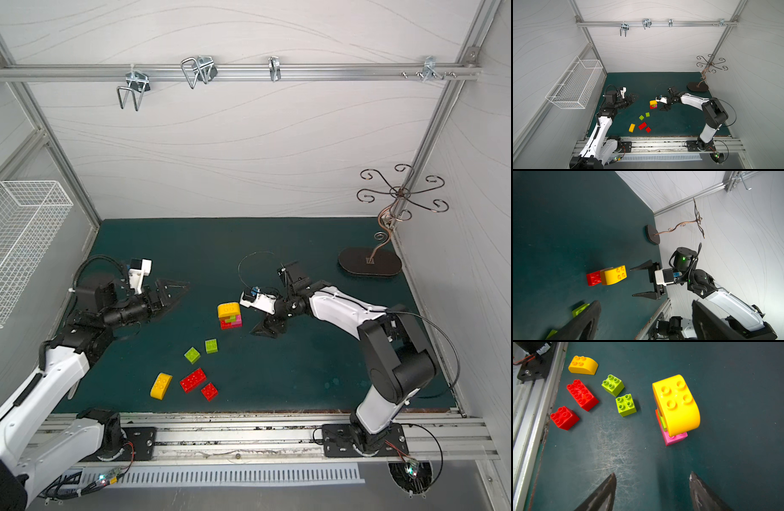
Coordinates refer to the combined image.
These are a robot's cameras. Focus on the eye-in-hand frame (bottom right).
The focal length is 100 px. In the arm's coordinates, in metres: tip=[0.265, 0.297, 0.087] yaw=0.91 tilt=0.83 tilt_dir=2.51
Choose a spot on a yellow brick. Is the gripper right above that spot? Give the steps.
Yellow brick: at (675, 403)
Where the gripper would land: (651, 472)
Error right in the image ≈ 0.027 m
Error up in the image ≈ 0.066 m
Image right, in the arm's axes = (cos(yaw), sin(yaw)) = (cos(0.91), sin(0.91)) = (0.614, 0.790)
Image up, in the arm's axes = (-sin(yaw), cos(yaw)) = (-0.790, 0.614)
Move = error right × image right + error up × image up = 0.027 × (0.614, 0.790) + 0.066 × (-0.790, 0.614) = (-0.036, 0.062) m
Target = tip + move = (0.265, 0.297) + (-0.036, 0.062) = (0.229, 0.359) m
Distance to move = √((-0.036)² + 0.062²) = 0.072 m
Lined up (within 0.02 m)? 0.072 ≥ 0.02, so no
